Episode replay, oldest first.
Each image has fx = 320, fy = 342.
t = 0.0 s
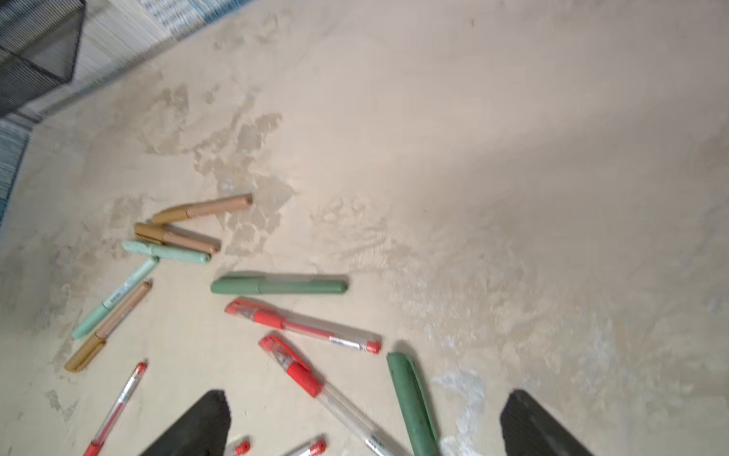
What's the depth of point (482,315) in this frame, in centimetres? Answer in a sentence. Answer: Its depth is about 20.7 centimeters.
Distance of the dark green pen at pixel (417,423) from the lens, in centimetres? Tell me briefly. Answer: 19.9 centimeters, roughly.
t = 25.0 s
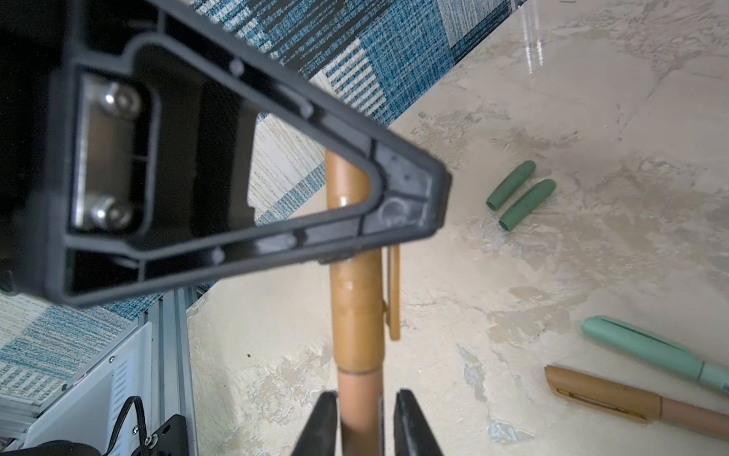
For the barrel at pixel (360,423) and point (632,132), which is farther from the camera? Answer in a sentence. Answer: Point (632,132), it's more distant.
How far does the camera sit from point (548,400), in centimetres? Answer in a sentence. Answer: Its depth is about 21.5 centimeters.
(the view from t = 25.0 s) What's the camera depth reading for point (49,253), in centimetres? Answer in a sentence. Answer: The depth is 6.3 centimeters.
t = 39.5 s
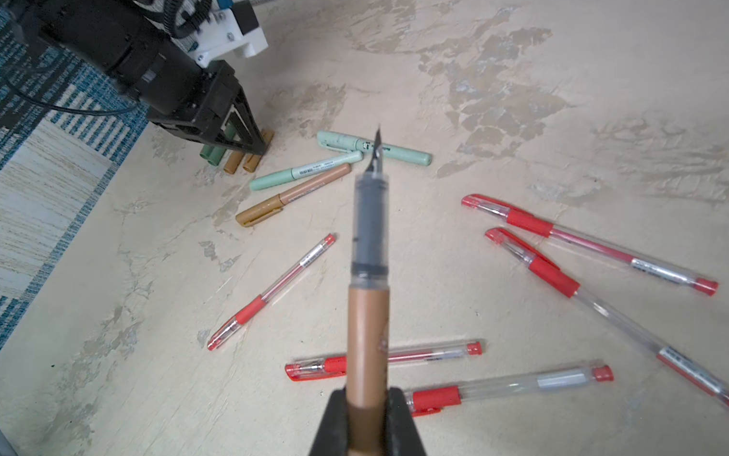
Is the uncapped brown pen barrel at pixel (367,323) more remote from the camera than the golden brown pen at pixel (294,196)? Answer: Nope.
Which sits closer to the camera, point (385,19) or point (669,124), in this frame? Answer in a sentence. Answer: The nearer one is point (669,124).
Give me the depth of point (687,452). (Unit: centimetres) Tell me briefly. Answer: About 15.8 centimeters.
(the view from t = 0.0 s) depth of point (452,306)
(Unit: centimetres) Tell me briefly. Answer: About 21.7 centimeters.
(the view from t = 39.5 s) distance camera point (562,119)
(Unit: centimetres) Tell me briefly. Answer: Roughly 26.1 centimeters from the viewpoint.
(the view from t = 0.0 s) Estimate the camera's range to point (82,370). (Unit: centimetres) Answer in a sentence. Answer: It's roughly 37.1 centimeters from the lens.
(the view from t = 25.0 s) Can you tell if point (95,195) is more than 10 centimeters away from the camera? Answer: Nope.
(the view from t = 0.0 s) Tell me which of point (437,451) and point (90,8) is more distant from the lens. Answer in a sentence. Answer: Point (90,8), it's more distant.
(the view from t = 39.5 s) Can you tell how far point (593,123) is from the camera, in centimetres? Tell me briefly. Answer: 24.9 centimeters.
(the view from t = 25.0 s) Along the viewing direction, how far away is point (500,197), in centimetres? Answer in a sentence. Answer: Point (500,197) sits about 31.0 centimeters away.
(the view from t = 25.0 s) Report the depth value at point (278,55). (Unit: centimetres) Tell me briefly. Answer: Estimated at 43.9 centimeters.
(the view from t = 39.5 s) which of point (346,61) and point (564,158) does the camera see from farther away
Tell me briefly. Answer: Point (346,61).
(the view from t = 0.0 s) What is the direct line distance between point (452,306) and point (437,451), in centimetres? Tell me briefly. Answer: Best guess: 8.2 centimeters.
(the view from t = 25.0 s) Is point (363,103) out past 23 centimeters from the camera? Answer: Yep.
